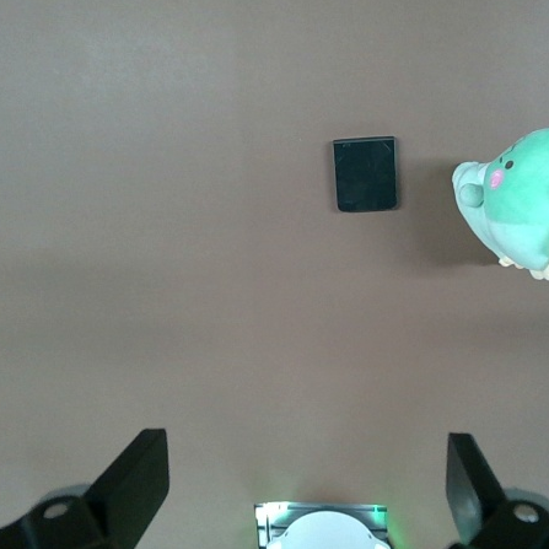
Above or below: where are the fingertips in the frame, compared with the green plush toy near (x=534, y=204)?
Below.
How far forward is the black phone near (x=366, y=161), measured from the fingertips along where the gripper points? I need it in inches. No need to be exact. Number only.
16
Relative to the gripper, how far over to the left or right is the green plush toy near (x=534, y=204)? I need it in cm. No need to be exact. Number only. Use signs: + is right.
+17
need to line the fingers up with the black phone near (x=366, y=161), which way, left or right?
right
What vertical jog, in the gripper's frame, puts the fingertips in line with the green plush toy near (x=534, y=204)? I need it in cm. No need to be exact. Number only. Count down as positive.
-9
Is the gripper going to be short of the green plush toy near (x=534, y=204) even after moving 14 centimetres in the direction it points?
Yes.
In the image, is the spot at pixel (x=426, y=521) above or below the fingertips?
Below.
